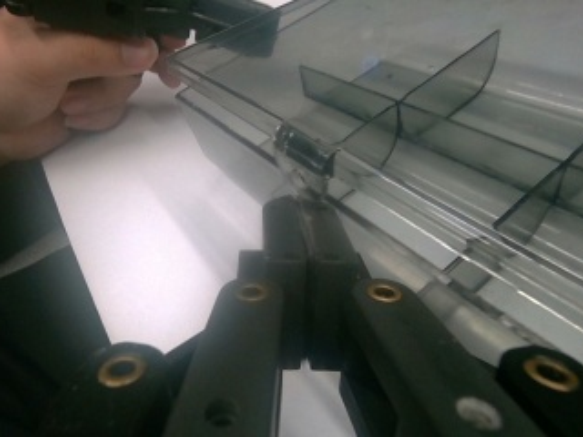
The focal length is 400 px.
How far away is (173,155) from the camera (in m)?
0.21

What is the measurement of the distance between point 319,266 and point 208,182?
123mm

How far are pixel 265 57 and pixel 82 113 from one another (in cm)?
12.1

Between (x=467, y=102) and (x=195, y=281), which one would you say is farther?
(x=467, y=102)

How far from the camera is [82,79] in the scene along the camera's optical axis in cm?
21.7

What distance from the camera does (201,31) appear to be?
0.627 ft

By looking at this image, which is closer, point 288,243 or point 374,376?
point 374,376

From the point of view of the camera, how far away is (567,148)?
0.15 meters

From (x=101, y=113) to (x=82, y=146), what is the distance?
0.087 feet

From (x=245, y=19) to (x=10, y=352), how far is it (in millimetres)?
256

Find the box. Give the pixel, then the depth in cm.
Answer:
[460, 144], 16.5 cm

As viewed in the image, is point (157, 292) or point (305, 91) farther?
point (305, 91)

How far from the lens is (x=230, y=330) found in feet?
0.20

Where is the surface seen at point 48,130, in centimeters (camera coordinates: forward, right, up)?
(23.3, -15.0, 5.5)

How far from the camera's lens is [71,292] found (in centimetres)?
28.1

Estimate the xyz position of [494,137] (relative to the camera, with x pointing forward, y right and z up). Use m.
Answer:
(0.163, 0.081, 0.032)

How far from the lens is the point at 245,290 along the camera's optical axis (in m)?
0.07

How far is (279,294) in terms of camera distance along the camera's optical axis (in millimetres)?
71

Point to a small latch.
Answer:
(303, 152)
